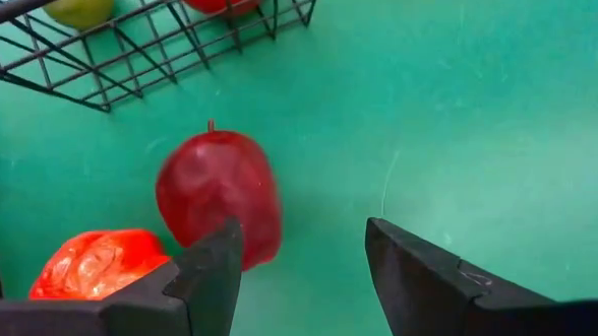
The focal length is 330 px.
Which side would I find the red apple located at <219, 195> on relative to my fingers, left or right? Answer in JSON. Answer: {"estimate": "left"}
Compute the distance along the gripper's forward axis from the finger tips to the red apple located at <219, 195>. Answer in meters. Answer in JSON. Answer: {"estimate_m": 0.047}
